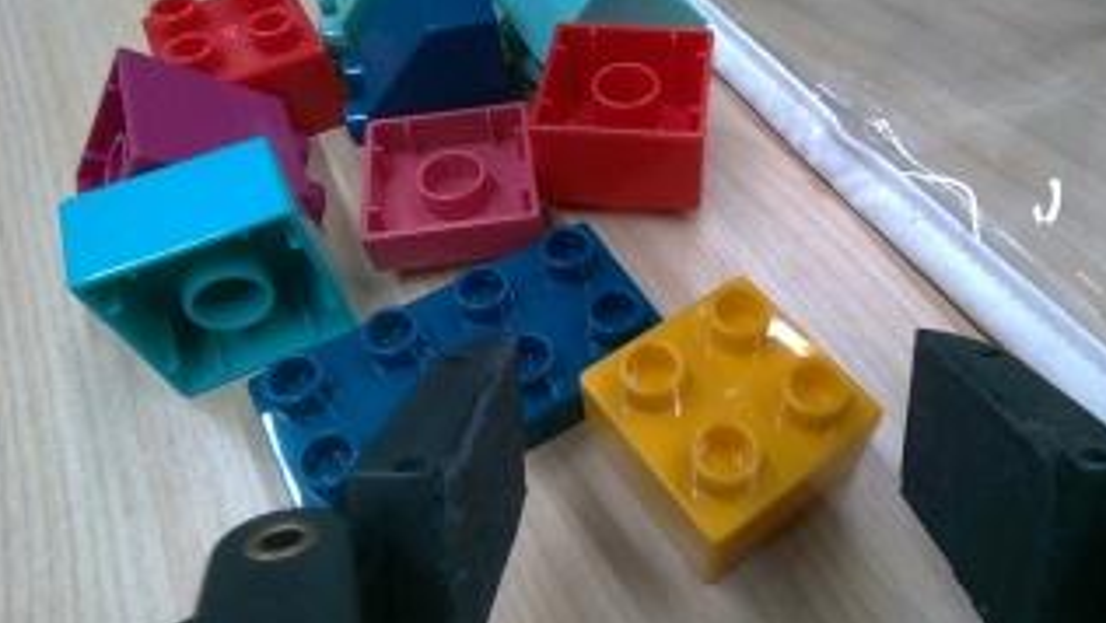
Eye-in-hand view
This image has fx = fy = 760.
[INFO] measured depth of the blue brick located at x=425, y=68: 14.4 cm.
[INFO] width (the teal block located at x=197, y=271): 3.3 cm.
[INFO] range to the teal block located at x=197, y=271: 11.8 cm.
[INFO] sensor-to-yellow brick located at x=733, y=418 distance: 10.6 cm.
